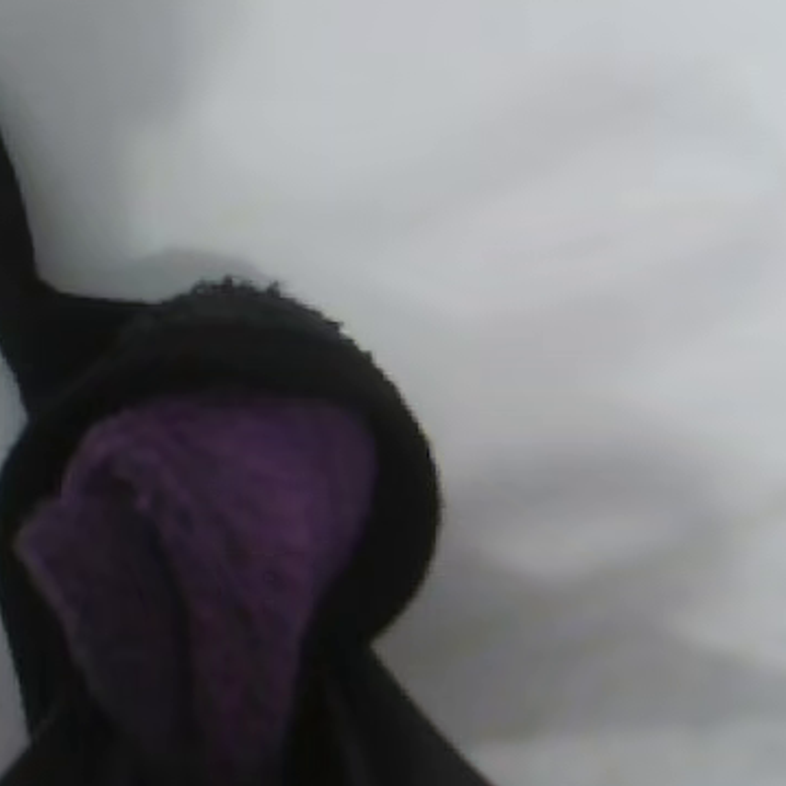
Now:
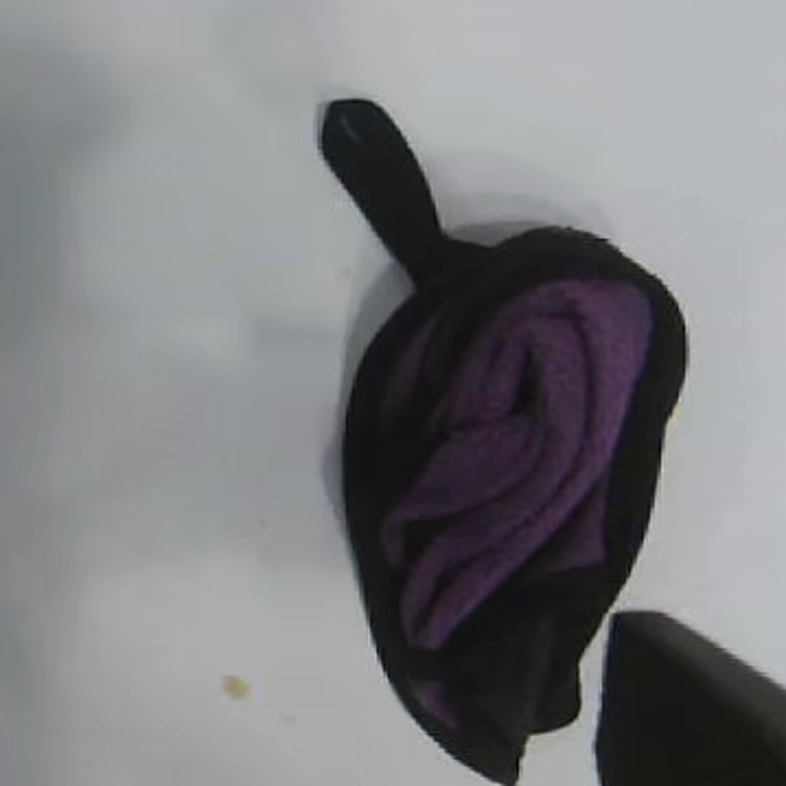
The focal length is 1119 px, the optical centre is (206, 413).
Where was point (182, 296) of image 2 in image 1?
out of view
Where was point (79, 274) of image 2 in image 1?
out of view
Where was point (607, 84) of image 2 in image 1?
out of view
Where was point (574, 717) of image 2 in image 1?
out of view
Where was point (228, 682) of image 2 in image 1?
out of view
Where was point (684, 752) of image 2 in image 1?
on the gripper
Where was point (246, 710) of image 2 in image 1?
out of view
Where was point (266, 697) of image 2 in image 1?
out of view
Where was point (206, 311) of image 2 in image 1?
out of view
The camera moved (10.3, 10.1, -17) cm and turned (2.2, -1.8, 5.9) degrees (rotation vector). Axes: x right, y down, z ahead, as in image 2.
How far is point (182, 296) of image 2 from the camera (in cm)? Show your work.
In image 1: out of view, so can't triangulate
Depth by eye ~ 28.0 cm
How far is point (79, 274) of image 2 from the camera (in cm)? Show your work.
In image 1: out of view, so can't triangulate
Depth by eye ~ 28.7 cm
